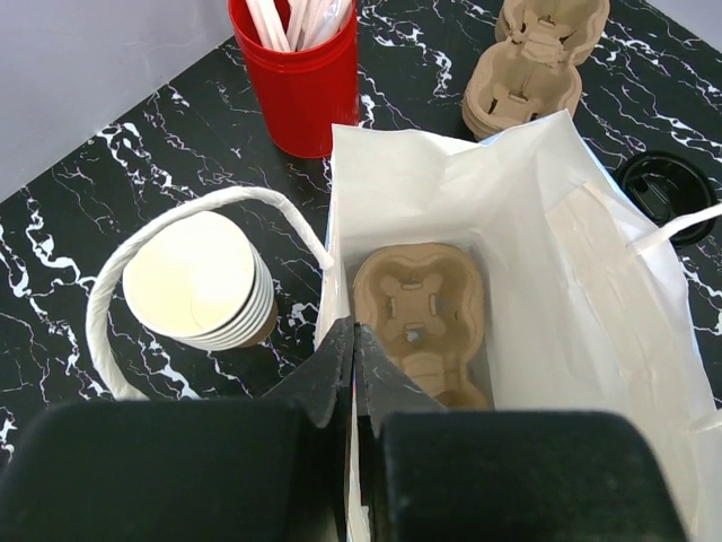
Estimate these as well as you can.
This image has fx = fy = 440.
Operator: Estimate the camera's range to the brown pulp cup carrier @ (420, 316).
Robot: Roughly 40.3 centimetres from the viewpoint.
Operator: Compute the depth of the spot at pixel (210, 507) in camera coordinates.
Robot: 3.4 centimetres from the camera.
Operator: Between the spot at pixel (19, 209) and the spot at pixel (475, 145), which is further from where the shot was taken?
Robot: The spot at pixel (19, 209) is farther.
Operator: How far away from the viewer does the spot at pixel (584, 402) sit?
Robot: 24.4 centimetres from the camera.
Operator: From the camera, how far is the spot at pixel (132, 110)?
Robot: Depth: 50.8 centimetres.
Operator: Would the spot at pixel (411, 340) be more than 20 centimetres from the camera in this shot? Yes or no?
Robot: yes
